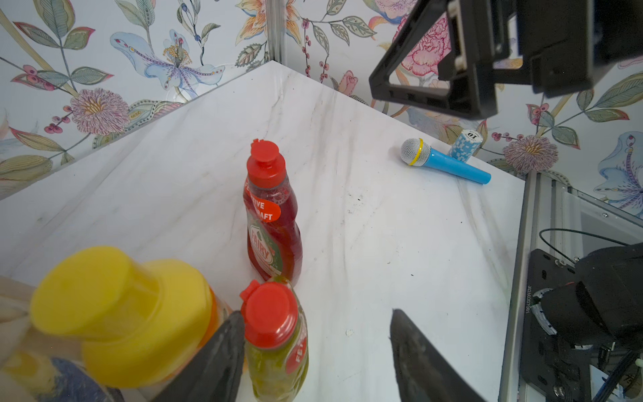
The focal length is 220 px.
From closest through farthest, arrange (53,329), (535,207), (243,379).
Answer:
(53,329)
(243,379)
(535,207)

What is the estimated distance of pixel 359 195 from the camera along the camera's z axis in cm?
40.9

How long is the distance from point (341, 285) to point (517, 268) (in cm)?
28.9

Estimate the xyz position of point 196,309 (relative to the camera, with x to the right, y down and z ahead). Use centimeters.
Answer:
(-6.0, 5.2, 11.0)

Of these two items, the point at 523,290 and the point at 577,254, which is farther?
the point at 577,254

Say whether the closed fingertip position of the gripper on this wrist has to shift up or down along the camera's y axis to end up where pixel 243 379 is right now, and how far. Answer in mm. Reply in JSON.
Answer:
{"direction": "down", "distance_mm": 140}

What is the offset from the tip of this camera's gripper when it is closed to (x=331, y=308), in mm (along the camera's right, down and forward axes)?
(17, 89, 203)

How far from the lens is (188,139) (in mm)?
454

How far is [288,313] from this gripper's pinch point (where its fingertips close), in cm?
1.7

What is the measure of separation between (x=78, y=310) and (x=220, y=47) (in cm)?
65.7

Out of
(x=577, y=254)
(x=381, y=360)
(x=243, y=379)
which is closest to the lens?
(x=243, y=379)

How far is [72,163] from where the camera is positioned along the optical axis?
39.8 cm

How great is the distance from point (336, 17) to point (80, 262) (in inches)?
25.71

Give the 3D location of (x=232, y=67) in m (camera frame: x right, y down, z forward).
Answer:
(-0.237, -0.333, 0.623)

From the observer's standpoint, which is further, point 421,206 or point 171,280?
point 421,206

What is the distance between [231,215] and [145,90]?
0.352 metres

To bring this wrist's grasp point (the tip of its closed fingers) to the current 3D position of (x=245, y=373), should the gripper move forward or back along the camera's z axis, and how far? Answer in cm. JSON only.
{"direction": "forward", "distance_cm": 15.5}

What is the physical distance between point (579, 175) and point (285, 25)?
0.777 meters

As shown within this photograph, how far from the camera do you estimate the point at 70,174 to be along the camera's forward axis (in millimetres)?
383

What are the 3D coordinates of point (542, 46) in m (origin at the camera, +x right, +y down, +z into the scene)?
(0.090, -0.056, 0.090)

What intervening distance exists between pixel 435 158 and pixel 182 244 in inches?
18.02

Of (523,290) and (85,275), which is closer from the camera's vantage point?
(85,275)

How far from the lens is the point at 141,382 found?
94 millimetres

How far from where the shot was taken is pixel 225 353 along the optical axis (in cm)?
7.7

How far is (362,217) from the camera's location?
383mm

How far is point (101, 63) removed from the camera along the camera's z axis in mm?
406

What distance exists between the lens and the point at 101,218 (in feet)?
1.124
